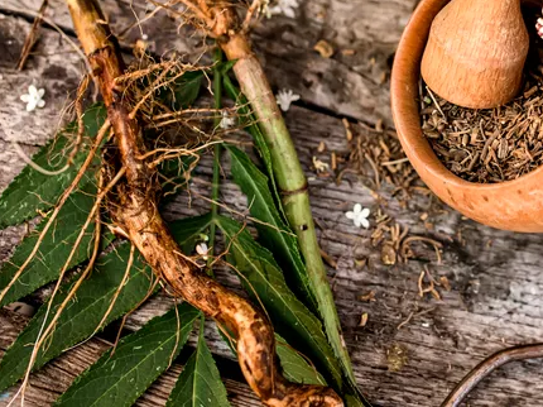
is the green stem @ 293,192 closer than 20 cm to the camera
No.
